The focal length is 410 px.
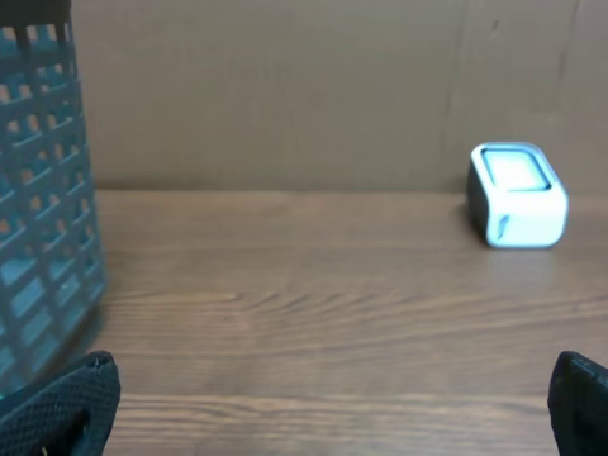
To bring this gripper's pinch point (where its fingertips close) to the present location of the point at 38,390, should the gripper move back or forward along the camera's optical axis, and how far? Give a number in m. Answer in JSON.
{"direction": "back", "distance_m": 0.024}

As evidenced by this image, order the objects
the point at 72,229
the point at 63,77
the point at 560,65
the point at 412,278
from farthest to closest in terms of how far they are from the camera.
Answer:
the point at 560,65 → the point at 412,278 → the point at 72,229 → the point at 63,77

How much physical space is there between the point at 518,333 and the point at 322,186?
0.371 metres

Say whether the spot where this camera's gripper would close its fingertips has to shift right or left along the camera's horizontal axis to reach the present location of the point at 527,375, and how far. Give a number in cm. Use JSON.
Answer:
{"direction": "right", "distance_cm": 17.1}

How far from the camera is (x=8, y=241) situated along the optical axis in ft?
0.772

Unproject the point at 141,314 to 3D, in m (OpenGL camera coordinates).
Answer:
(-0.151, -0.081, -0.390)

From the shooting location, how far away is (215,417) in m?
0.290

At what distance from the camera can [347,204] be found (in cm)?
59.0

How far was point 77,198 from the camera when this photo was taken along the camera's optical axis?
304mm

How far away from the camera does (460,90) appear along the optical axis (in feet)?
1.842

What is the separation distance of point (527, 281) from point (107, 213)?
1.755 ft

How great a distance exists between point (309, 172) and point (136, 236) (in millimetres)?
264

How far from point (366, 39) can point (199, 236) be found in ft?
1.110

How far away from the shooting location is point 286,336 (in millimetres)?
359

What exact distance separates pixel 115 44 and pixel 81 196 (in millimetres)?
370

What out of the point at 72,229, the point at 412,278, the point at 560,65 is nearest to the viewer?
the point at 72,229

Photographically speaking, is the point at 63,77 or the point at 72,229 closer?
the point at 63,77

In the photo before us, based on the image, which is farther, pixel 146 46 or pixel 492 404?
pixel 146 46

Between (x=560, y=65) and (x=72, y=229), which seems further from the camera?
(x=560, y=65)

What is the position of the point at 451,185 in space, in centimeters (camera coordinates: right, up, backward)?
(22.9, 6.6, -62.5)

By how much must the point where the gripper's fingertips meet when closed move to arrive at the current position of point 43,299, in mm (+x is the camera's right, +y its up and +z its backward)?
(-171, -12, -176)

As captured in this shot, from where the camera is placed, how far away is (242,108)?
0.603m

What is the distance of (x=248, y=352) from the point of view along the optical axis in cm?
34.3

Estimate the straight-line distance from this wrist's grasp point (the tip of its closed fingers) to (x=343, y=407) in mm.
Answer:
221

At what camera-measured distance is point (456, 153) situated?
0.601 metres

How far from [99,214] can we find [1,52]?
0.379 meters

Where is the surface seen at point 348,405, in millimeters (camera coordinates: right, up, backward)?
(33, -128, -294)
